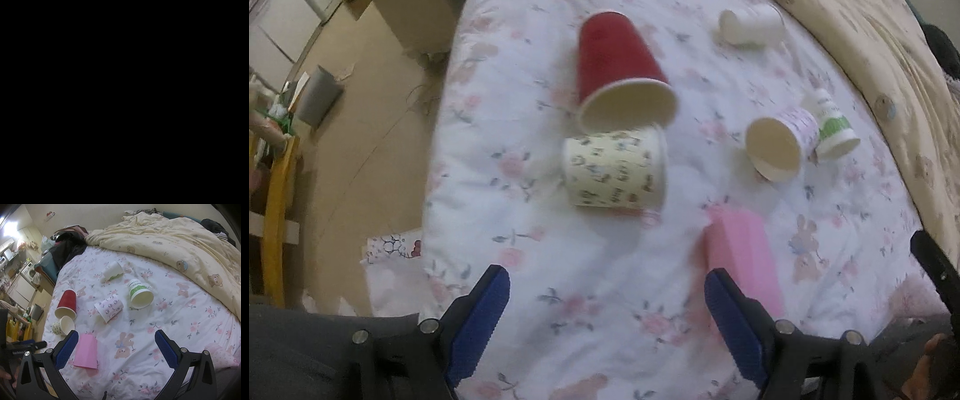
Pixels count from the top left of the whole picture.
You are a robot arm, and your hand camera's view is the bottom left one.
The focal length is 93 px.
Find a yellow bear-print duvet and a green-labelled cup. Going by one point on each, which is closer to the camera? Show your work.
Yellow bear-print duvet: at (173, 244), depth ≈ 31.7 cm
Green-labelled cup: at (139, 296), depth ≈ 25.2 cm
Depths: 25.2 < 31.7
Answer: green-labelled cup
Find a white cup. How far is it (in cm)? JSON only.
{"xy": [113, 271], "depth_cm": 37.0}
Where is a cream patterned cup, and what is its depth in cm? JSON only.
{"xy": [62, 326], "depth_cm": 26.0}
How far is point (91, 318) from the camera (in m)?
0.317
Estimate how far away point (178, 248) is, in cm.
28.6
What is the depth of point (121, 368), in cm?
19.3
